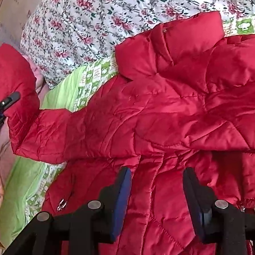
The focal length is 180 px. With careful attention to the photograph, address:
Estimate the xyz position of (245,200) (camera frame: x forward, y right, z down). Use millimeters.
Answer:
(135, 114, 74)

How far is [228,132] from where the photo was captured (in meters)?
0.170

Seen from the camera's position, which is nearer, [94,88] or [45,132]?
[45,132]

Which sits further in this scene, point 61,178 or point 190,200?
point 61,178

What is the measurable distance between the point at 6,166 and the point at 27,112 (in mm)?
481

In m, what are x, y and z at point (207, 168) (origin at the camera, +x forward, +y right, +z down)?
(0.186, 0.093, 0.049)

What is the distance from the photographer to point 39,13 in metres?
0.476

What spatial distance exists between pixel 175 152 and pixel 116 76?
0.955 feet

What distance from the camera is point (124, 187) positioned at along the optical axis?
0.100 meters

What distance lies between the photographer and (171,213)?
17.7cm

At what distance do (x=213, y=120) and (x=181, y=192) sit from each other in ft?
0.313

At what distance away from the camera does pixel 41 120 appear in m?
0.375

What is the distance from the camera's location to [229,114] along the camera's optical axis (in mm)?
192

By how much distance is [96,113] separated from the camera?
350 mm

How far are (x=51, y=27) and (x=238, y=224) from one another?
65.6cm

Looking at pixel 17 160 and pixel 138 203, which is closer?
pixel 138 203

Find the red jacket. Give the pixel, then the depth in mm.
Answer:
(179,112), 244 mm

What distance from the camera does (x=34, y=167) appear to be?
553 millimetres
